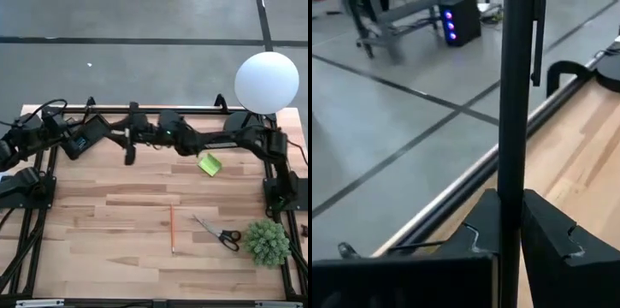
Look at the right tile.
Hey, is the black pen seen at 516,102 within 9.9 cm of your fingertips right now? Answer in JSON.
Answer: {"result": true}
